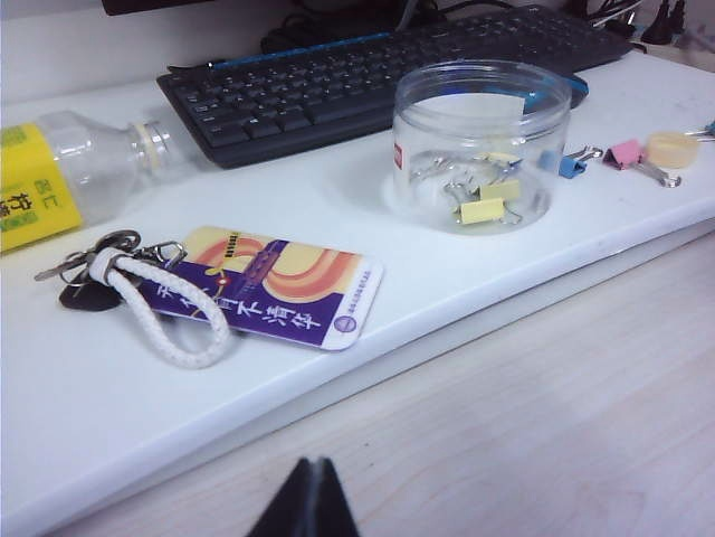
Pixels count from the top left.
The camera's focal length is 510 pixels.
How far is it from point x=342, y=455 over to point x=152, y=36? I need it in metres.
0.476

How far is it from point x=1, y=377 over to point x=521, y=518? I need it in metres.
0.233

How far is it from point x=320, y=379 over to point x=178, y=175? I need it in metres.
0.213

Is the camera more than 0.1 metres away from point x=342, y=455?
Yes.

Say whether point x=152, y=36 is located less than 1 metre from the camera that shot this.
Yes.

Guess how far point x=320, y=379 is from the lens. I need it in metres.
0.224

